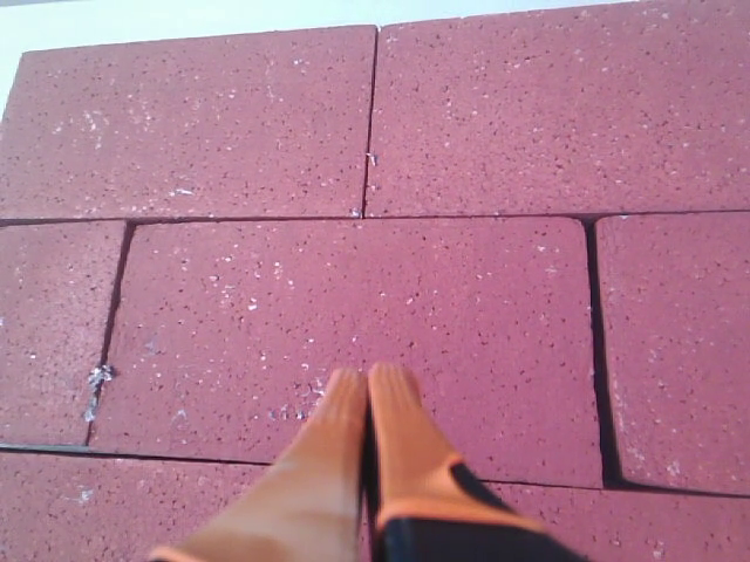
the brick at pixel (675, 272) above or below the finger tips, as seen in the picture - Above
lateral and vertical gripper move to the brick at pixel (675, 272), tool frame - Right: 0.134 m / down: 0.023 m
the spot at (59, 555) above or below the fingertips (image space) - Below
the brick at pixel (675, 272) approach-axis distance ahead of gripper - 0.132 m
